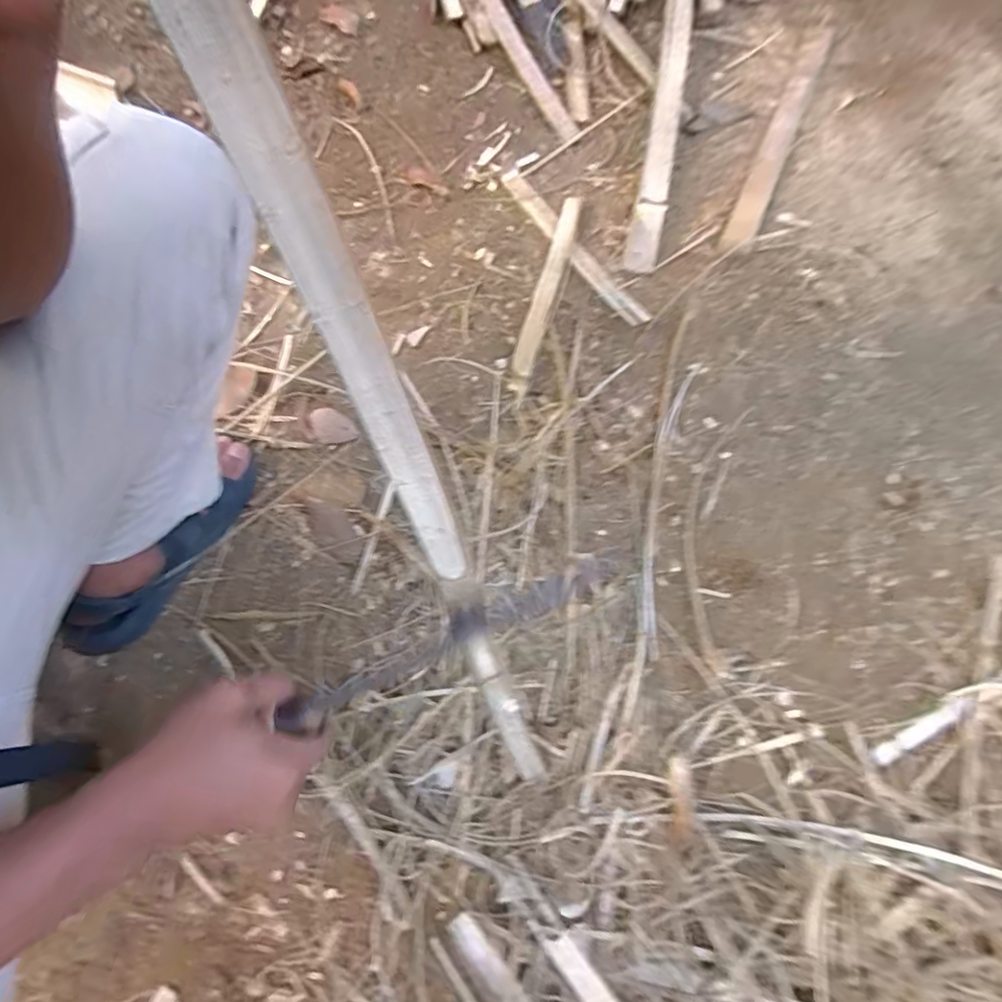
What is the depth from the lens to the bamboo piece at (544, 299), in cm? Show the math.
Edge pixels: (578, 197), (513, 392)
True size across the line of sight ~ 28.2 cm
Size in the image = sqrt((578 - 513)**2 + (392 - 197)**2) = 206 px
Focal length ~ 560 px
Depth = focal length * true size / size in the image = 560 * 28.2 / 206 = 76.7 cm
